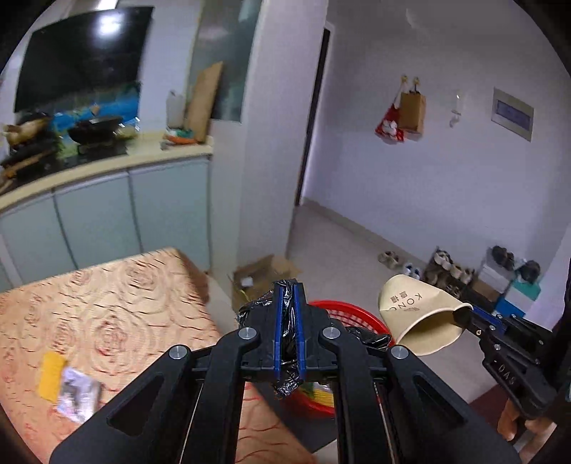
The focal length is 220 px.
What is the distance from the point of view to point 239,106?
0.696 meters

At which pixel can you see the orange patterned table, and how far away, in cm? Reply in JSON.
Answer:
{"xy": [118, 307], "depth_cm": 26.1}

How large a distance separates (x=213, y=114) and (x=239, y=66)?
0.914 ft

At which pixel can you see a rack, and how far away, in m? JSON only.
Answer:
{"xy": [460, 275], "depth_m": 1.218}

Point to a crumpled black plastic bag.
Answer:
(258,306)

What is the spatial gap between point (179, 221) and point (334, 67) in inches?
79.71

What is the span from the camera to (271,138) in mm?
786

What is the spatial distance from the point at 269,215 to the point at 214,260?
1.471ft

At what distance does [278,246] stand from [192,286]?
0.823 m

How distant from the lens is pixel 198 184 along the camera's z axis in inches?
37.44

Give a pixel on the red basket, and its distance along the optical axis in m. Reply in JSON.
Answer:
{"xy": [352, 316], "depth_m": 0.366}

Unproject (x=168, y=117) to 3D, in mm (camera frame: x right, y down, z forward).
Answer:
(-725, -744, 1082)

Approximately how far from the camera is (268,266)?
1130 mm

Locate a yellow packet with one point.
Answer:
(52, 375)

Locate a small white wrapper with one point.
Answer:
[77, 393]

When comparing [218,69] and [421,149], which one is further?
[421,149]

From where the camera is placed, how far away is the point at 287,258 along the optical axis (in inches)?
62.05

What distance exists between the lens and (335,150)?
6.614ft

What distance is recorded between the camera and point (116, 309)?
0.257 m

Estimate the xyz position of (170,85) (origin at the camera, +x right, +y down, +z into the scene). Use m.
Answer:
(-0.714, -0.945, 0.989)

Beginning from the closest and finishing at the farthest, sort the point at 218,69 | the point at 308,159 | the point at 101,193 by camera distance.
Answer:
1. the point at 101,193
2. the point at 218,69
3. the point at 308,159

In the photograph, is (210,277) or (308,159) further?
(308,159)

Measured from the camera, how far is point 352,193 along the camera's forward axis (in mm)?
2023
